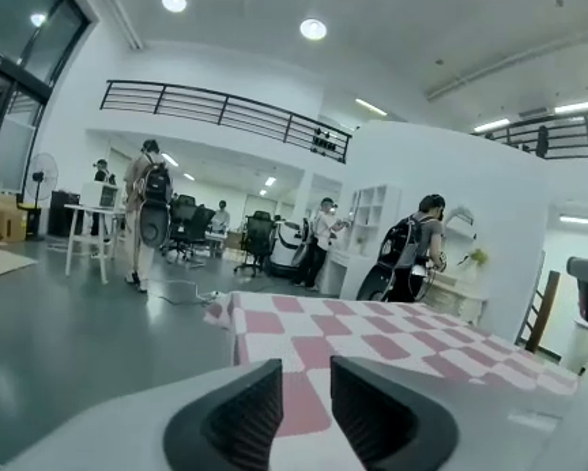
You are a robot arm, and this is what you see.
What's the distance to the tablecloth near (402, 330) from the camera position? about 43 cm
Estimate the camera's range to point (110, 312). about 135 cm
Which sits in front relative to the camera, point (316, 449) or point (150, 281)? point (316, 449)
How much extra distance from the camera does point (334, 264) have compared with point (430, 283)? about 166 cm
